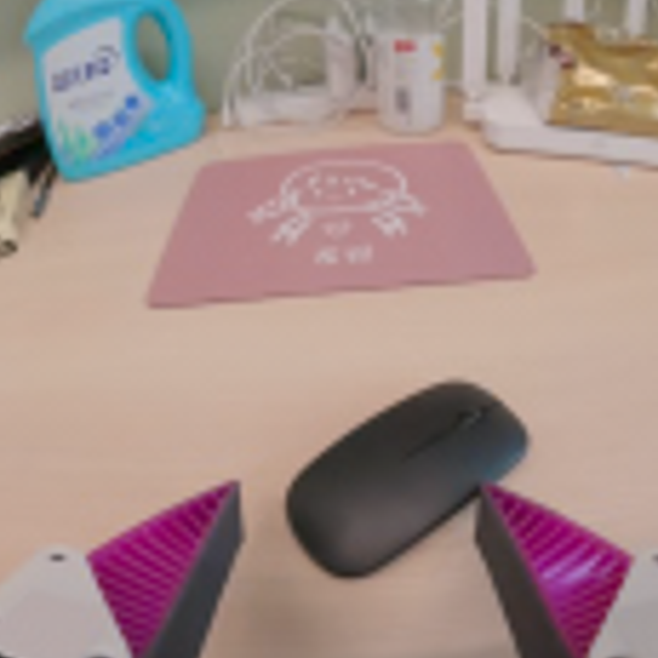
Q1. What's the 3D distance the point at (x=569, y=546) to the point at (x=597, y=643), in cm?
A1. 4.3 centimetres

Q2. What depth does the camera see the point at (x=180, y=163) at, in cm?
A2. 48.3 centimetres

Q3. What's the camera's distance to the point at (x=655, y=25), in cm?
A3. 46.7 centimetres

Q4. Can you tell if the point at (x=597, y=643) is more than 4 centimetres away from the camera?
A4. yes

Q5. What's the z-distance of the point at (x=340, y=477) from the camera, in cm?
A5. 19.3 centimetres

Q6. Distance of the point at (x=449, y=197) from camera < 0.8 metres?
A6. yes

